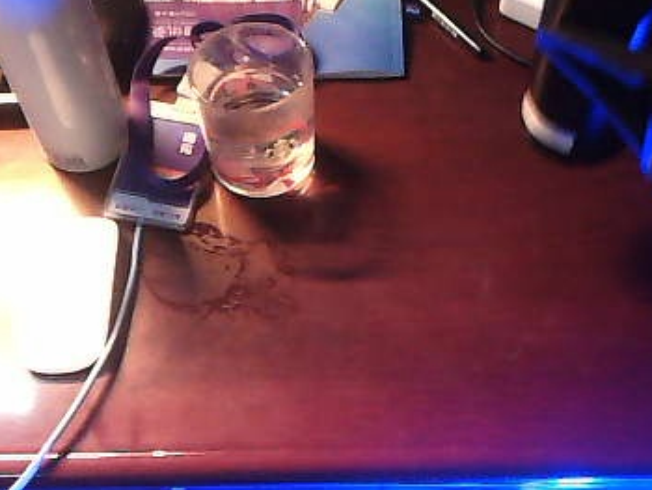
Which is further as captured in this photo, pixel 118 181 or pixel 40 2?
pixel 118 181

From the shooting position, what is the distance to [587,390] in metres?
0.50

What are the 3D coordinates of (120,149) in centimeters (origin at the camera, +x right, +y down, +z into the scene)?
(-14.6, -6.7, 59.8)

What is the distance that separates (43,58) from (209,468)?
26.0 cm

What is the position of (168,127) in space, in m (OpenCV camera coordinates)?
(-0.113, -0.085, 0.607)

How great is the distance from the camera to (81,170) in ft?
1.96

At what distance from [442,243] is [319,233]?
82 millimetres

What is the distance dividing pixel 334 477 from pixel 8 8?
1.052ft

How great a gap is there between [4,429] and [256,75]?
0.26m

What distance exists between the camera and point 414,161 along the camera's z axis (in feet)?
1.95

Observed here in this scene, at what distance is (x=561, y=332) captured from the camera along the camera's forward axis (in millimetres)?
520

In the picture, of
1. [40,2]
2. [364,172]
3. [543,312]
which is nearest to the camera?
[40,2]

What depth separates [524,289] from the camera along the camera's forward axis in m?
0.54

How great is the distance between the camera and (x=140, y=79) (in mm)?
632

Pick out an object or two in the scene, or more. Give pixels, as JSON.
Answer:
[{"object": "glass cup", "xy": [254, 108]}]

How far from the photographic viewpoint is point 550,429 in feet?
1.60

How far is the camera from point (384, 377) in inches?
19.93

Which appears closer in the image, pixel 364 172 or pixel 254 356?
pixel 254 356
